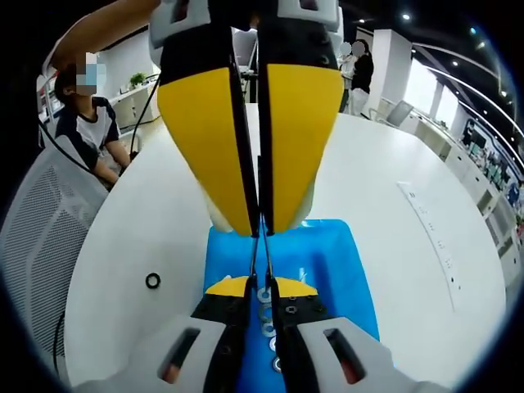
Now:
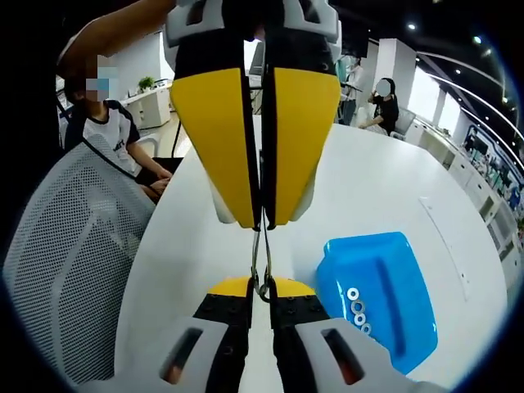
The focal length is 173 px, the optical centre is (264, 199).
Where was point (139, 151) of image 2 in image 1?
[120, 147]
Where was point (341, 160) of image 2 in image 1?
hidden
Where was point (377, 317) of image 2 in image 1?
hidden
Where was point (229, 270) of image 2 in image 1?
[144, 250]
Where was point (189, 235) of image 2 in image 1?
[124, 218]
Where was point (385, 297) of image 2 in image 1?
hidden
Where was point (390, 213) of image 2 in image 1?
[352, 198]
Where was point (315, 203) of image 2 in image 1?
hidden
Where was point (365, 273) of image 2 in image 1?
[291, 272]
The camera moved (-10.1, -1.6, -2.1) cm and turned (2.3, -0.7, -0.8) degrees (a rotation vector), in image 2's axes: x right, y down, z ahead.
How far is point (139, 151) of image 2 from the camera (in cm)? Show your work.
Match in image 1: (120, 147)
Lens distortion: too large to triangulate
Estimated depth ≈ 63.4 cm
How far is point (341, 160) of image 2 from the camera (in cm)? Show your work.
Match in image 1: hidden, so can't triangulate
Estimated depth ≈ 38.8 cm
